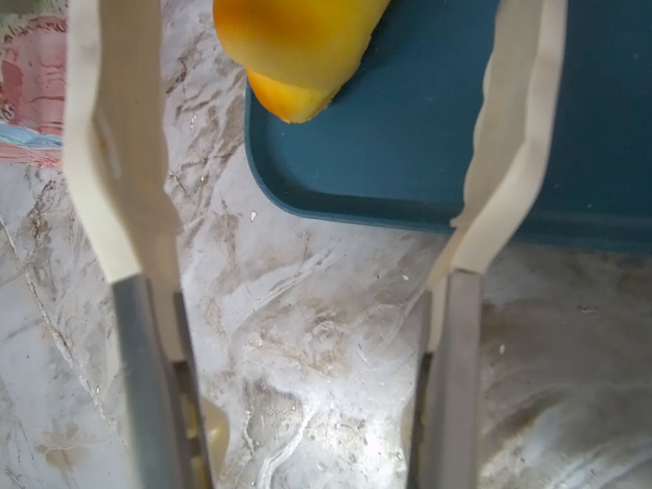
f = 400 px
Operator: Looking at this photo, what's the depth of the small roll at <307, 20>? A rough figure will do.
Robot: Approximately 12 cm.
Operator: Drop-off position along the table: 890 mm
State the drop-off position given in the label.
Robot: 890 mm
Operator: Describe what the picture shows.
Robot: A gripper with two pale fingers reaches over a marble-patterned surface toward a blue tray with a yellow and orange bread-like item at its edge.
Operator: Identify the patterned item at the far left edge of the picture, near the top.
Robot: It is a partly visible pink, white and light blue item with a printed pattern.
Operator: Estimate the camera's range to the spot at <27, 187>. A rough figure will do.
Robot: It's 27 cm away.
